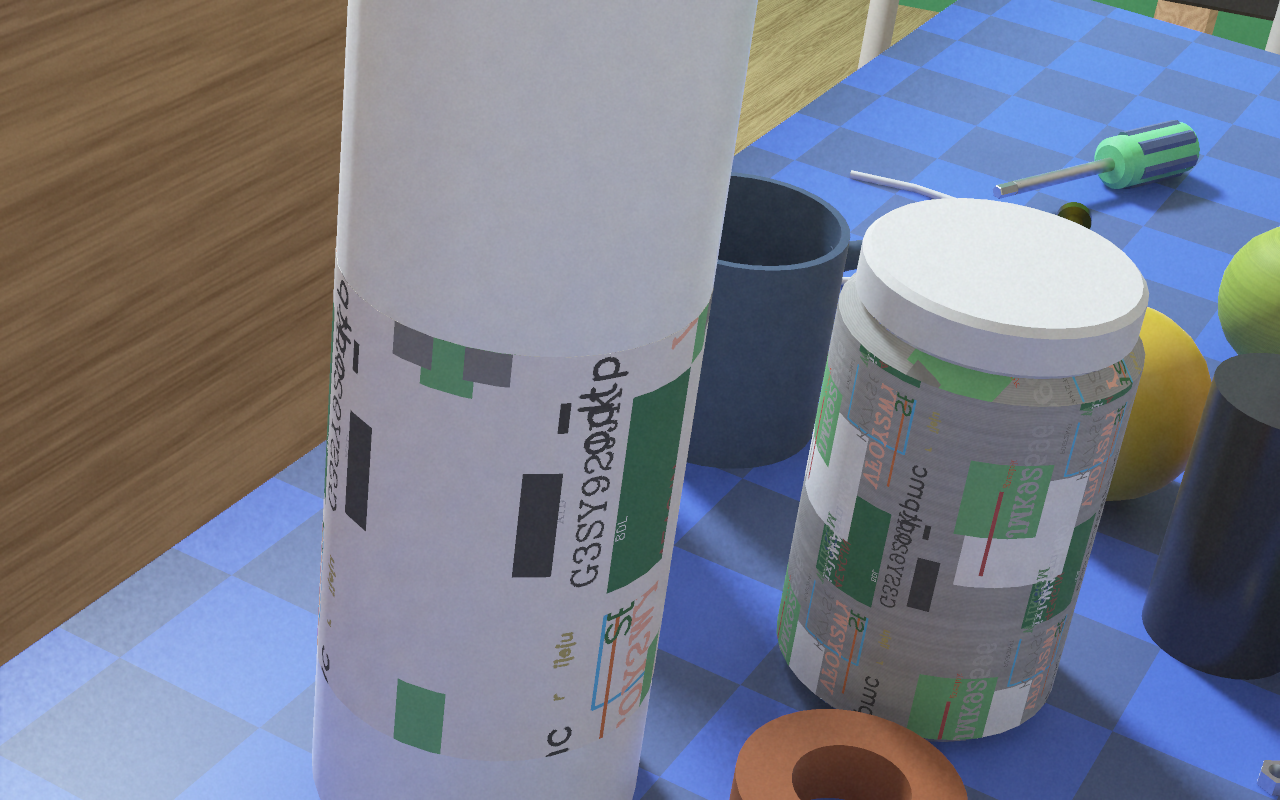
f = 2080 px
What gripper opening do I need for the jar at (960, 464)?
3.2 inches

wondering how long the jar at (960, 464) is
5.8 inches

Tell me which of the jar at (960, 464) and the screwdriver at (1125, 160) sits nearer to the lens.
the jar

